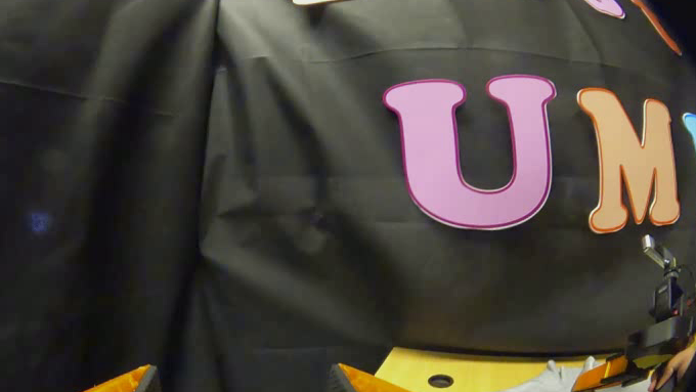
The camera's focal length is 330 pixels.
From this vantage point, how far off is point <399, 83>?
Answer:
0.613 metres
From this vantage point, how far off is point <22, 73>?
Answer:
0.226 metres
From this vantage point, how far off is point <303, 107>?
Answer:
0.644 metres
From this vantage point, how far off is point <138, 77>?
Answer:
0.430 metres
